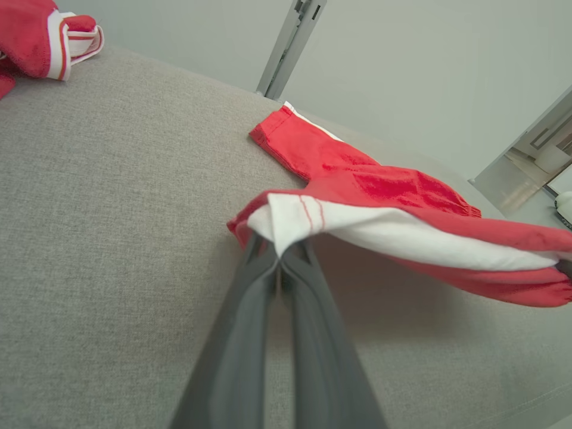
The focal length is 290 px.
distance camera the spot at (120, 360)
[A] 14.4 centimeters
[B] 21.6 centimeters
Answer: [A] 14.4 centimeters
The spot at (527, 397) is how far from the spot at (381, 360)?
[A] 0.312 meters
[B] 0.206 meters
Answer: [B] 0.206 meters
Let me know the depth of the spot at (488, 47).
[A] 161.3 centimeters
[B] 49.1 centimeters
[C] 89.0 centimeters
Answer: [C] 89.0 centimeters
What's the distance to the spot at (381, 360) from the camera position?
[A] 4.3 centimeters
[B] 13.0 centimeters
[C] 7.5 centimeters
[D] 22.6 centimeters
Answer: [D] 22.6 centimeters
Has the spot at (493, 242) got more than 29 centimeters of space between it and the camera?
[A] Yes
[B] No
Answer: [B] No
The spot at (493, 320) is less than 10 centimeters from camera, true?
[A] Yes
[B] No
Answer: [B] No
